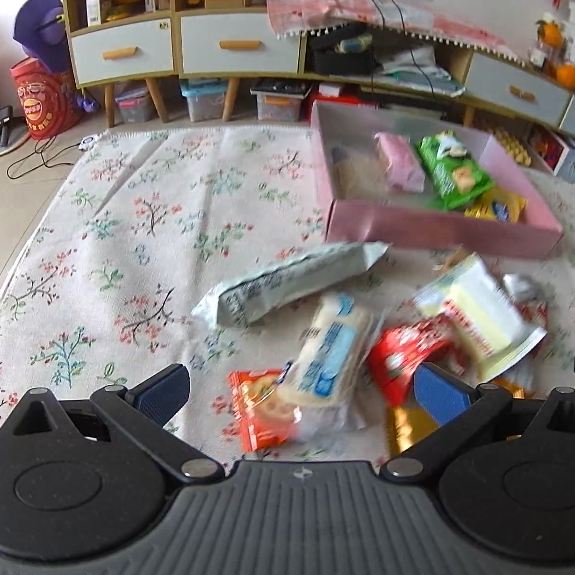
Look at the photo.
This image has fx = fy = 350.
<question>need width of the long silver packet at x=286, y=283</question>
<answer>1.1 in</answer>
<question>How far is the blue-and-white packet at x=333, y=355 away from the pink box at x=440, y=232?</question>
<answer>6.2 in</answer>
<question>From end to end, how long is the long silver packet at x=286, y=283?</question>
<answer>5.8 in</answer>
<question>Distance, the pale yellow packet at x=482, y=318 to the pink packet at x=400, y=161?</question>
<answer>7.4 in</answer>
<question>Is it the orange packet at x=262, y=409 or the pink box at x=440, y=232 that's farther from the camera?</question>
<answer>the pink box</answer>
